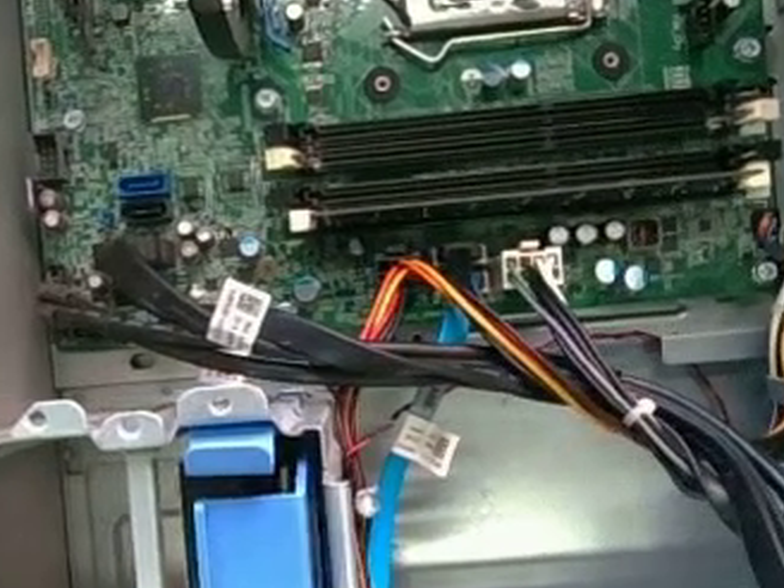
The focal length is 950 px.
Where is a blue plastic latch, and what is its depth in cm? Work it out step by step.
Location: (252, 539)
Edges: (197, 552), (312, 545)
Apparent span = √((312 - 197)² + (552 - 545)²) = 115 px
Real span ≈ 2.2 cm
Depth = focal length · real span / apparent span = 950 · 2.2 / 115 = 18.2 cm
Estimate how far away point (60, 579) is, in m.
0.33
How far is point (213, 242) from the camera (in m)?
0.32
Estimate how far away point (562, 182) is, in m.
0.30
